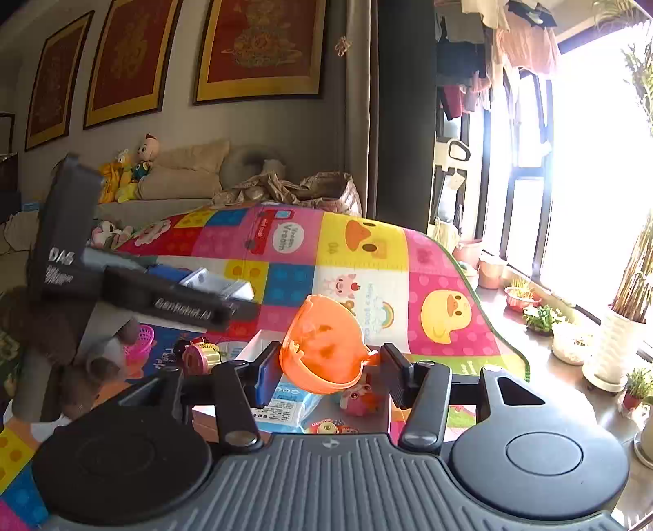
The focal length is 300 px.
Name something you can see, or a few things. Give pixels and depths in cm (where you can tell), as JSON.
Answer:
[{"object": "blue packet", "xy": [286, 407], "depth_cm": 32.1}, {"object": "box", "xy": [253, 347]}, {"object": "orange bowl", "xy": [325, 345]}]

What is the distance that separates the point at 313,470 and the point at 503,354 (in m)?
0.630

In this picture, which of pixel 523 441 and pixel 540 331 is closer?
pixel 523 441

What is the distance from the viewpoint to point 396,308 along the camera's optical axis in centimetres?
62.2

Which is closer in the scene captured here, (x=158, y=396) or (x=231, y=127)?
(x=158, y=396)

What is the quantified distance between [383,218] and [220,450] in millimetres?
1087

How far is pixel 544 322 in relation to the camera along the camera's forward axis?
1.719 metres

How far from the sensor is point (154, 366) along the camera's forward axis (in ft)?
1.409

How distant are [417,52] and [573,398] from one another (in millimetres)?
1769

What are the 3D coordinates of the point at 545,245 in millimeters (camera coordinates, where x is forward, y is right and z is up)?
(2250, 1946, 273)

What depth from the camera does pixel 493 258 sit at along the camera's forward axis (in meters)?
2.985

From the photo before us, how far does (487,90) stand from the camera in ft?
6.068

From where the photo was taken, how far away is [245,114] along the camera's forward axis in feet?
4.493

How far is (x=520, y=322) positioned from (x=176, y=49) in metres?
2.986

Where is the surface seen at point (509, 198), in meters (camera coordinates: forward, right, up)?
(2.845, 1.964, 0.850)

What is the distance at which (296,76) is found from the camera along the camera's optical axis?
4.261ft

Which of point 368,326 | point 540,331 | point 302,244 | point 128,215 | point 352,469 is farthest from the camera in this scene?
point 540,331

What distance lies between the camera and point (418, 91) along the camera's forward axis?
1006 mm
